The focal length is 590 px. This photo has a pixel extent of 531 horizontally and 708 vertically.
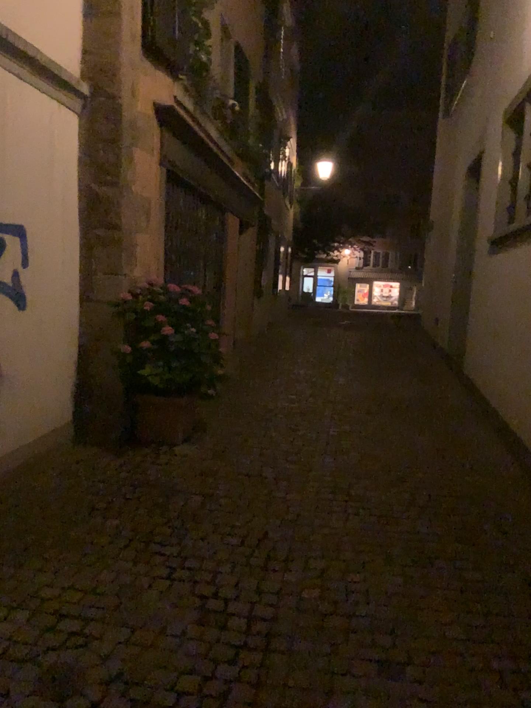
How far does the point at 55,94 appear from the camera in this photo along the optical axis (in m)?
3.96

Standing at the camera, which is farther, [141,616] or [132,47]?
[132,47]

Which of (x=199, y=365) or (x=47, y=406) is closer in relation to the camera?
(x=47, y=406)

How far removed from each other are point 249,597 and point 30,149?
2.99m

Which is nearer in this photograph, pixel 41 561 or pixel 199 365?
pixel 41 561

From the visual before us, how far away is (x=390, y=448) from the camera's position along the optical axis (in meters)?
4.80

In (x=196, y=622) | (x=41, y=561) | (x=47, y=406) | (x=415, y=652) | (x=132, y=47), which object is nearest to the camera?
(x=415, y=652)

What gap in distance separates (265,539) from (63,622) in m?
1.18

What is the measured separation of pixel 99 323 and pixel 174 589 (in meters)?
2.37

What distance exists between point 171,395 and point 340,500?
1686 mm

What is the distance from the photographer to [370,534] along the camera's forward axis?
3.35 metres

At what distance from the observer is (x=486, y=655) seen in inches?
91.0

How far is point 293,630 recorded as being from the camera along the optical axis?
249 cm

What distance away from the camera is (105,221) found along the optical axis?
4.49 meters

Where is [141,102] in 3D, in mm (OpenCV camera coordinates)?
(-990, -1957, 4707)

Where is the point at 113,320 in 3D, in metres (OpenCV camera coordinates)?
(-1.18, -0.20, 4.57)

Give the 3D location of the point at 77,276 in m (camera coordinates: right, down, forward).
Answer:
(-1.41, -0.53, 4.43)

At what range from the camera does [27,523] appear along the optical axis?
3244 mm

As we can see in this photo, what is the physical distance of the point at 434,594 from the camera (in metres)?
2.73

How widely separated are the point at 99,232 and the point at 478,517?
10.9 ft

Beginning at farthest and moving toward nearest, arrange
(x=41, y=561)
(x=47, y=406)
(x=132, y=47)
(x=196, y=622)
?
1. (x=132, y=47)
2. (x=47, y=406)
3. (x=41, y=561)
4. (x=196, y=622)

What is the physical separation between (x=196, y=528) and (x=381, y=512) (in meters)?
1.15

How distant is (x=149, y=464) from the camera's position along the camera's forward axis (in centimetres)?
427
